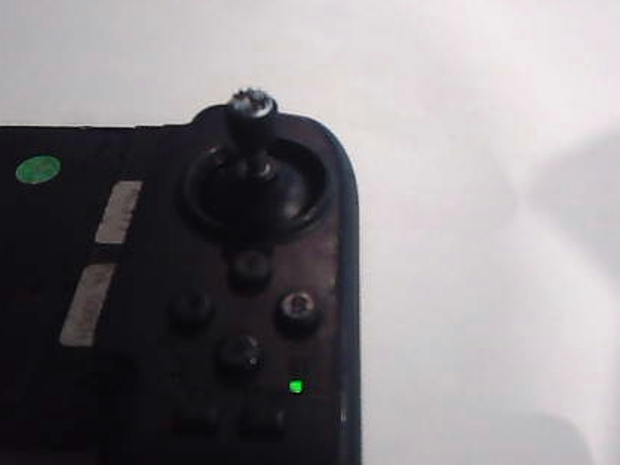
### How far into the scene is the point at (579, 292), counting from the camera?
16.2 cm

### Depth of the point at (150, 322) from the viewer?
10.9 cm

### Could you estimate how much farther the point at (469, 439) is from the camera than the point at (100, 332)?
2.9 cm

### Check which of the point at (116, 215) and the point at (272, 92) is farther from the camera.
the point at (272, 92)

### I'd like the distance from the camera to the point at (251, 134).
11.7 cm

